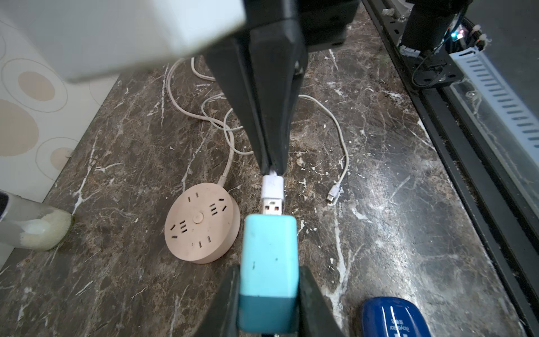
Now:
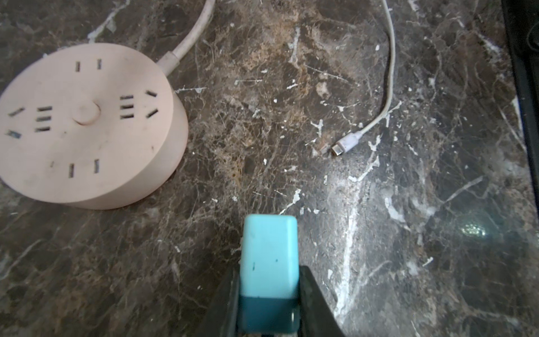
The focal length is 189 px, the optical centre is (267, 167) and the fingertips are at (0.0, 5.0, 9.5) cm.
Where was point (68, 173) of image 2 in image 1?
[199, 246]
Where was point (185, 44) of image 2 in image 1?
[227, 168]
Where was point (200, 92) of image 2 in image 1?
[239, 188]
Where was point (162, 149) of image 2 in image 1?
[232, 222]
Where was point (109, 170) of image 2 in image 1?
[214, 239]
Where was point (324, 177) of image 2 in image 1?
[314, 209]
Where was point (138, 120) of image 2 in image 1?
[219, 213]
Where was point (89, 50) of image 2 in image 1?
[191, 190]
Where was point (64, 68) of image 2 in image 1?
[184, 202]
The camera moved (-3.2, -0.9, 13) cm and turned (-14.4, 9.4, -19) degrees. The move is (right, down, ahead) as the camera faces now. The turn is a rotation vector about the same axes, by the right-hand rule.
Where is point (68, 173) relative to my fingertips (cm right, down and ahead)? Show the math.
Match in image 1: (199, 246)
Lens distortion: small
Without the rotation = (199, 246) rotated by (14.4, -9.4, 19) degrees = (151, 168)
Shift in x = 151 - 68 = 83 px
Pixels from centre = 151 - 267 = -116 px
Depth = (focal length · move right - pixels from centre · move ahead) / shift = (189 · (-3.2) - (-116) · 13) / 83 = (-604.8 - (-1508)) / 83 = 903.2 / 83 = 10.9 cm
Right of the camera = (x - centre x) · depth / focal length = (68 - 267) · 10.9 / 189 = -11.5 cm
Down from the camera = (y - centre y) · depth / focal length = (173 - 167) · 10.9 / 189 = 0.3 cm
Offset = (right, down, depth) - fingertips = (-11.5, 0.3, 10.9) - (0.0, 5.0, 9.5) = (-11.5, -4.7, 1.4) cm
Between the fingers? no
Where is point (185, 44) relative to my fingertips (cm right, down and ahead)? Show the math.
Match in image 1: (227, 168)
Lens distortion: small, but non-square pixels can throw off triangulation
Estimated depth ≈ 15.0 cm
Right of the camera ≈ -6.5 cm
Down from the camera ≈ -9.1 cm
Offset = (right, down, depth) - fingertips = (-6.5, -9.1, 15.0) - (0.0, 5.0, 9.5) = (-6.5, -14.1, 5.5) cm
Between the fingers? no
